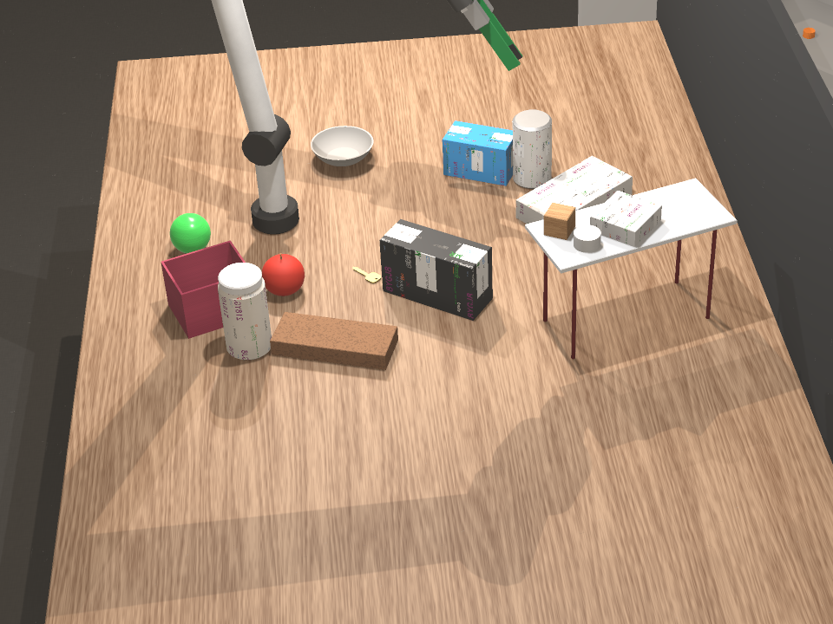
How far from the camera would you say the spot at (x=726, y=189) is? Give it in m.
Estimated at 2.79m.
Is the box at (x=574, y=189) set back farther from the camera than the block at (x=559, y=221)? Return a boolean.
true
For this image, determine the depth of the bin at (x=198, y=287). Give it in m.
I'd estimate 2.63m.
